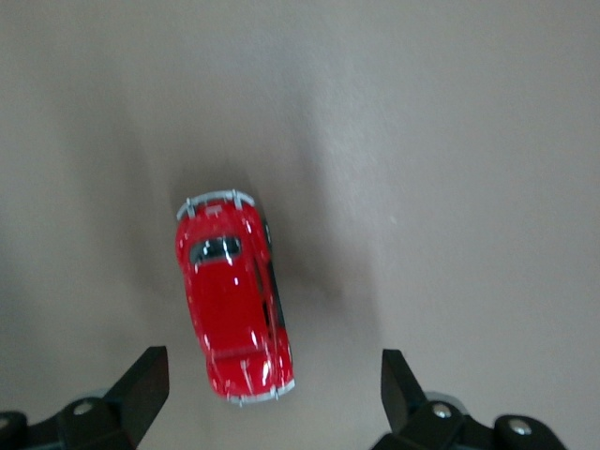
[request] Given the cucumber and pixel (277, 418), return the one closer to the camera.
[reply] no cucumber in this image
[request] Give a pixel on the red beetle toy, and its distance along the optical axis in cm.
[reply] (232, 295), 17 centimeters
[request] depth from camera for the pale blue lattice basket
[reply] not visible
